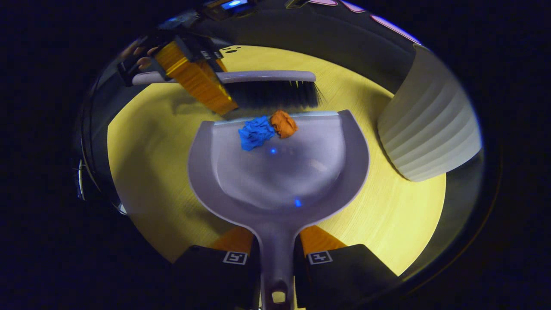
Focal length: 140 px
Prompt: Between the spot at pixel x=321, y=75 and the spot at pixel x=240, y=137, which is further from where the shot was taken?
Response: The spot at pixel x=321, y=75

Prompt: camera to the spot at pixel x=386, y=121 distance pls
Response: Roughly 148 mm

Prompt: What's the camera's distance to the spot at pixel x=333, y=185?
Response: Roughly 140 mm

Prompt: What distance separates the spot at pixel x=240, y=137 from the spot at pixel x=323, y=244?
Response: Roughly 159 mm

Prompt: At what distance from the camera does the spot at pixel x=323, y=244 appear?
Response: Roughly 77 mm

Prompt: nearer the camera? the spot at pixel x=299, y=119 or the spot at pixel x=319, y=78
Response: The spot at pixel x=299, y=119

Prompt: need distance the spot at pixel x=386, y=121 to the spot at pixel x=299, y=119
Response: Roughly 135 mm

